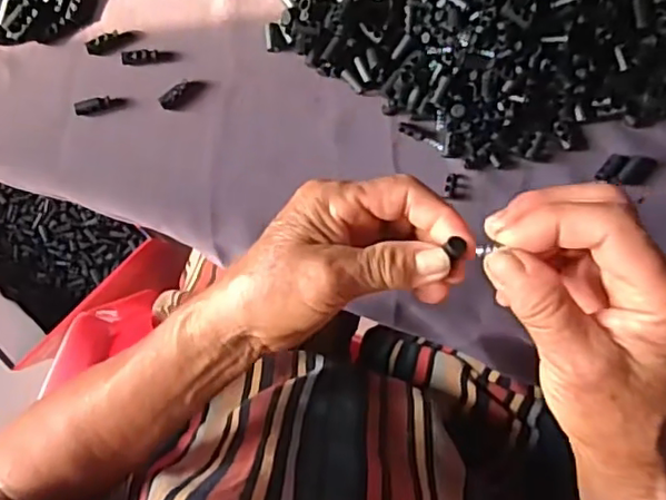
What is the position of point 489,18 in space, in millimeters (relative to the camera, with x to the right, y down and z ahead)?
(90, -138, 390)

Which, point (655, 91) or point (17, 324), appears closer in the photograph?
point (655, 91)

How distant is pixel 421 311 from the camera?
17.19 inches

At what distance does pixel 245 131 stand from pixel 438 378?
0.856 feet

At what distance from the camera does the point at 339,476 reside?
14.78 inches

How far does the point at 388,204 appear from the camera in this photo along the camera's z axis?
0.305 meters

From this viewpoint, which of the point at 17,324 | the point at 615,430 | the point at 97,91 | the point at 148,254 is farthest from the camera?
the point at 17,324

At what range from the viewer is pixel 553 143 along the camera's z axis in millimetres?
431

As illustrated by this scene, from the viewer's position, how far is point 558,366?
0.281 m

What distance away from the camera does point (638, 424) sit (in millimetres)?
283

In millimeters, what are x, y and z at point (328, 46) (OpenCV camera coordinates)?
(-4, -132, 408)

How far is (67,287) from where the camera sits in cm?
82.9

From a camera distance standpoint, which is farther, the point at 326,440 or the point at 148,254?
the point at 148,254

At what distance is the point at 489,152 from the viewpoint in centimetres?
42.4

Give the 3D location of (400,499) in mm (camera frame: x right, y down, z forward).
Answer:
(33, 135, 380)

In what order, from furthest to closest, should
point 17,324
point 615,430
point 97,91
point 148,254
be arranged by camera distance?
point 17,324
point 148,254
point 97,91
point 615,430

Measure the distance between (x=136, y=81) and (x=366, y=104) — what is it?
0.502 feet

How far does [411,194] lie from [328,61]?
148 mm

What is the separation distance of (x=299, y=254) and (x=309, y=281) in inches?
0.52

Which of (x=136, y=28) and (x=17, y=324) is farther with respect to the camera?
(x=17, y=324)

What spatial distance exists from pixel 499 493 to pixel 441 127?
0.256 meters

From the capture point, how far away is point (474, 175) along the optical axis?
424mm

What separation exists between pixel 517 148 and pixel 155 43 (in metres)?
0.243
